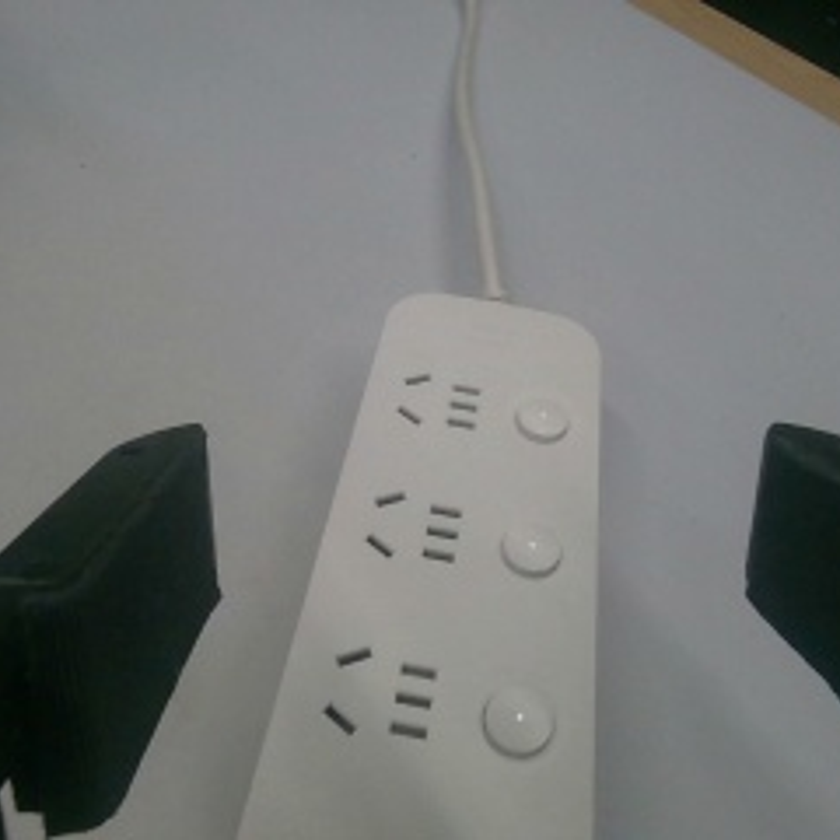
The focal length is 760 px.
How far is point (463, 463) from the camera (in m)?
0.201
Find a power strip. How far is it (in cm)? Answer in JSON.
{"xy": [432, 726], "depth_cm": 15.6}
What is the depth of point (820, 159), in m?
0.386
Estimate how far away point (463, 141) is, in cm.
34.8
